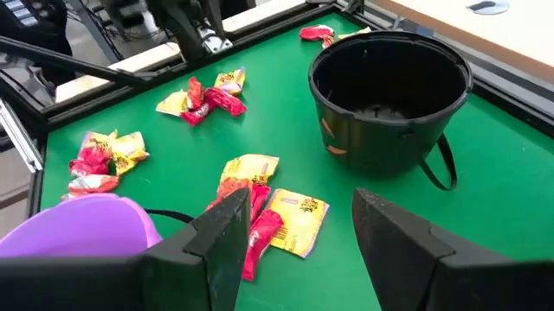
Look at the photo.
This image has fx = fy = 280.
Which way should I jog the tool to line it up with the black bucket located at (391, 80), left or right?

Right

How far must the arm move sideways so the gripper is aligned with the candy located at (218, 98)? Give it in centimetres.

11.9 cm to the left

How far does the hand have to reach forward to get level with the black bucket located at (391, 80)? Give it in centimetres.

32.8 cm

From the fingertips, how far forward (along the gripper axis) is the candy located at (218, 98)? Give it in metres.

0.432 m

